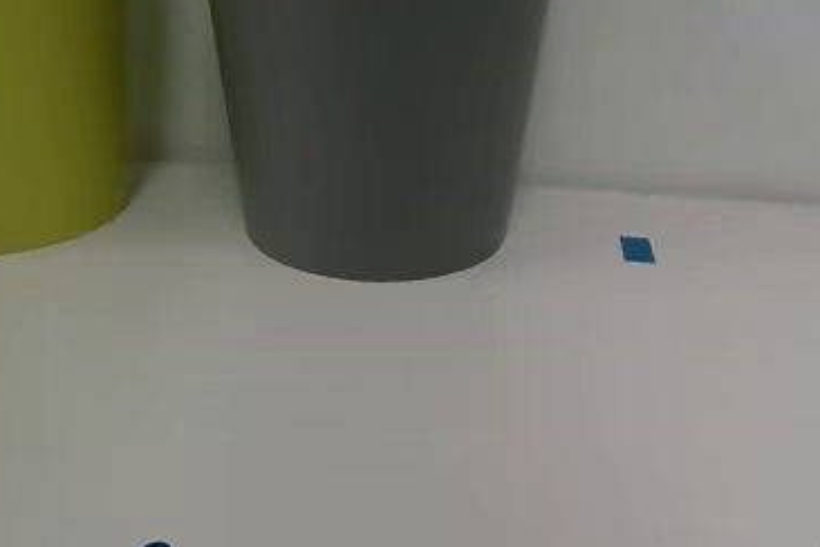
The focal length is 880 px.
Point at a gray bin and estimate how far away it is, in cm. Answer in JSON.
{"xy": [381, 36], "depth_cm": 40.4}
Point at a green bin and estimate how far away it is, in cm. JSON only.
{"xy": [43, 12], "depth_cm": 42.6}
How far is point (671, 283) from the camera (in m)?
0.505
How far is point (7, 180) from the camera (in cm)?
45.0
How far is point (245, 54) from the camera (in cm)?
42.8
